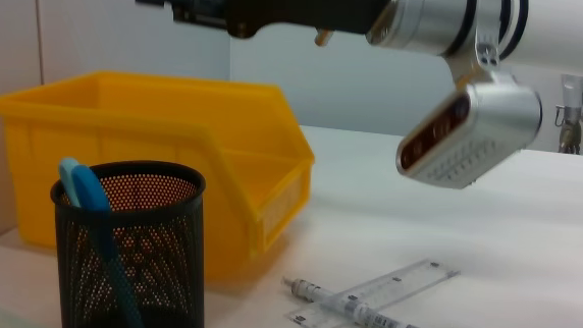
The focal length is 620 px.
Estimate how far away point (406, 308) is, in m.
0.412
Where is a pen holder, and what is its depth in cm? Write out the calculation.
Location: (128, 269)
Edge pixels: (57, 254), (203, 256)
Size in the image = √((203 − 57)² + (256 − 254)²) = 146 px
Physical size ≈ 7.6 cm
Distance = focal length × physical size / size in the image = 620 × 7.6 / 146 = 32.3 cm
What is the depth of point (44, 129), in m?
0.456
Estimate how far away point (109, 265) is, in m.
0.308
